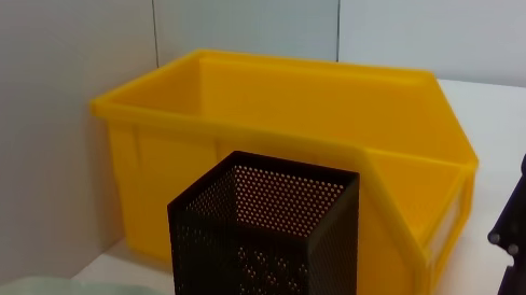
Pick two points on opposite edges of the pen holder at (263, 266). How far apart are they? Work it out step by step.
True span: about 9.7 cm
Opposite edges: (171, 260), (356, 265)
Span in the image = sqrt((356 - 171)^2 + (265 - 260)^2) = 185 px
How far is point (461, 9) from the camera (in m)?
0.763
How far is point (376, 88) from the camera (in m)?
0.454
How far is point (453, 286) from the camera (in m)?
0.416
